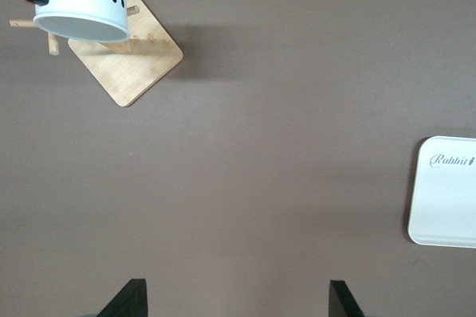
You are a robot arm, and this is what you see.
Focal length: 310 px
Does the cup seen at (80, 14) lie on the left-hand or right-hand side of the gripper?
Left for the cup seen at (80, 14).
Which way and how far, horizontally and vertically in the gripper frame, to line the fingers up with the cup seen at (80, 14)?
Go 16.7 centimetres left and 21.4 centimetres up.
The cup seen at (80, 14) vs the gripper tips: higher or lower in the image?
The cup seen at (80, 14) is higher in the image.
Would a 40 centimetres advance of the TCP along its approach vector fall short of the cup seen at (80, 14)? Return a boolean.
False
